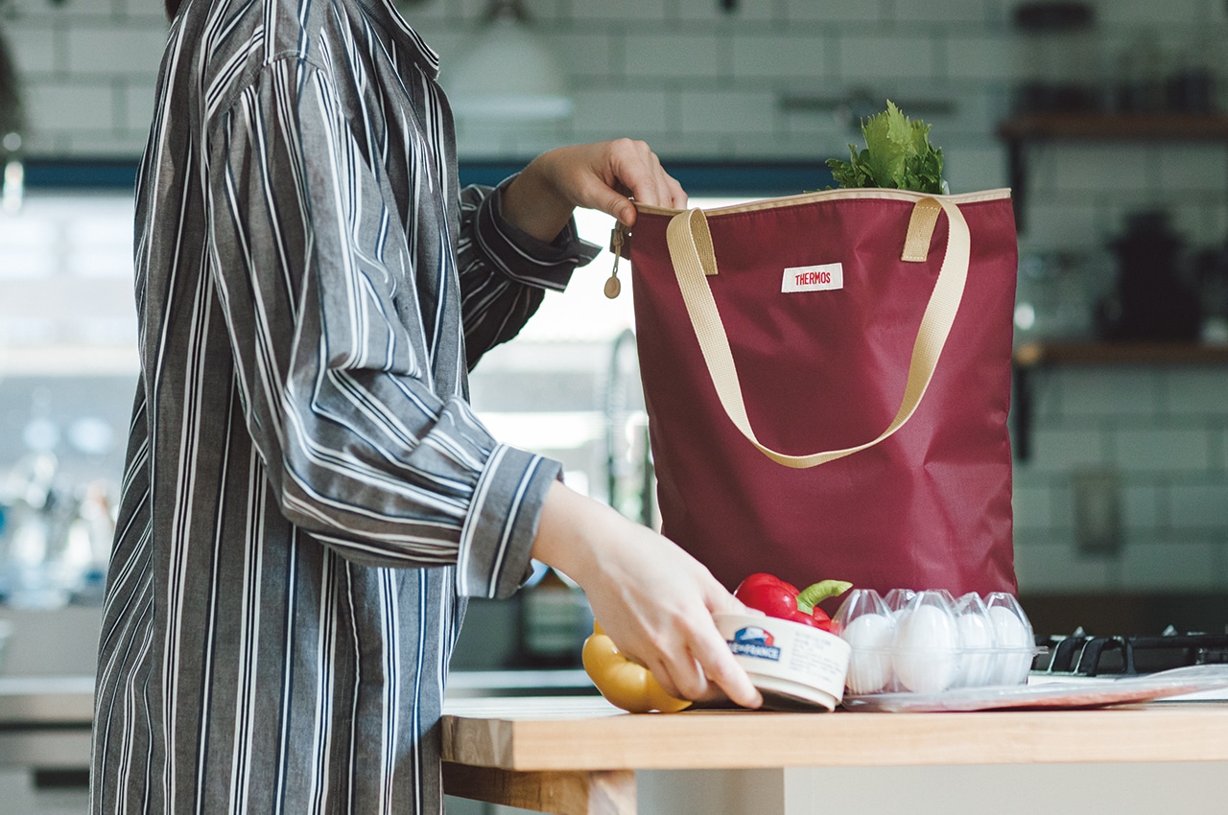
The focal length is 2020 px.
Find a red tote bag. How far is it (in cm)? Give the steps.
Position in the image: (832, 384)
Edge pixels: (746, 204), (931, 587)
Size in pixels = √((931 − 746)² + (587 − 204)²) = 425 px
Physical size ≈ 37.7 cm
Depth = focal length × physical size / size in pixels = 2020 × 37.7 / 425 = 179.2 cm
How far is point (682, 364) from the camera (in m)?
1.835
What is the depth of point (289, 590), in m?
1.667
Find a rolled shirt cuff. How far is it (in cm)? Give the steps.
Position in the image: (504, 522)
Edge pixels: (479, 595), (527, 452)
Size in pixels = √((527 − 479)² + (595 − 452)²) = 151 px
Physical size ≈ 11.6 cm
Depth = focal length × physical size / size in pixels = 2020 × 11.6 / 151 = 155.2 cm
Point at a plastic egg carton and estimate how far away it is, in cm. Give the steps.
Position in the image: (933, 640)
Edge pixels: (836, 629), (1034, 640)
Size in pixels = √((1034 − 836)² + (640 − 629)²) = 198 px
Physical size ≈ 16.5 cm
Depth = focal length × physical size / size in pixels = 2020 × 16.5 / 198 = 168.3 cm
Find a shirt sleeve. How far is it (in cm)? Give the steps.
Position in the image: (350, 351)
Edge pixels: (240, 97), (464, 594)
Size in pixels = √((464 − 240)² + (594 − 97)²) = 545 px
Physical size ≈ 42.5 cm
Depth = focal length × physical size / size in pixels = 2020 × 42.5 / 545 = 157.5 cm
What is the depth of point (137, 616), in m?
1.785
